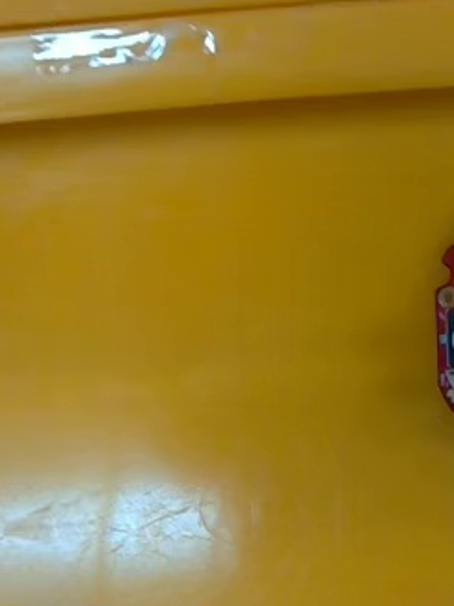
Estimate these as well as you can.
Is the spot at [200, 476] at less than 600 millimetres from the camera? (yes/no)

Yes.

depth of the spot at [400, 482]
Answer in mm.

238 millimetres.

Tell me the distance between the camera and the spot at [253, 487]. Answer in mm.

238 millimetres.

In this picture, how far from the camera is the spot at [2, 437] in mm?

231 millimetres.

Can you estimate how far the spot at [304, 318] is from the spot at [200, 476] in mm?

64 millimetres.

